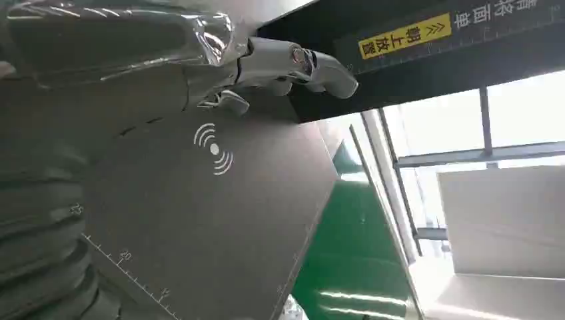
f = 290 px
Out of the surface at (492, 264) and the surface at (418, 219), closest to the camera is the surface at (492, 264).
The image puts the surface at (132, 247) at a depth of 0.21 m.
The surface at (112, 180) lies at roughly 0.21 m from the camera.
The camera's distance to the surface at (402, 217) is greater than its distance to the surface at (551, 143) by 1.51 m.
The surface at (542, 159) is at a depth of 2.35 m.
